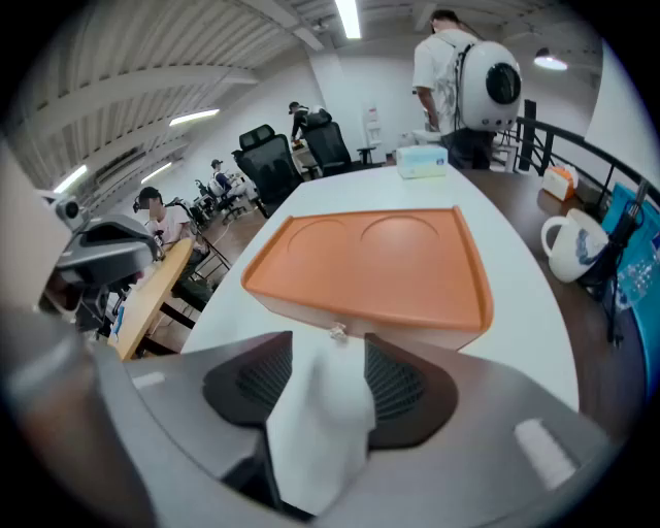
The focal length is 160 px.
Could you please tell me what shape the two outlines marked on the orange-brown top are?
They are rounded, like circles or ovals.
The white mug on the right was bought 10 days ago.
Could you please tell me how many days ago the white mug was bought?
The white mug was bought 10 days ago.
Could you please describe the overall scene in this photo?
A gripper reaches over a white table in a busy indoor workspace, facing a container with an orange-brown top. Several people are in the background, along with black office chairs and other desks. Bright strip lights hang from the white ceiling, and a mug stands on a dark surface to the right.
How much larger is the depth of the point @ x=336, y=333 than that of the point at x=434, y=332, in centimetres?
approx. 5.5cm
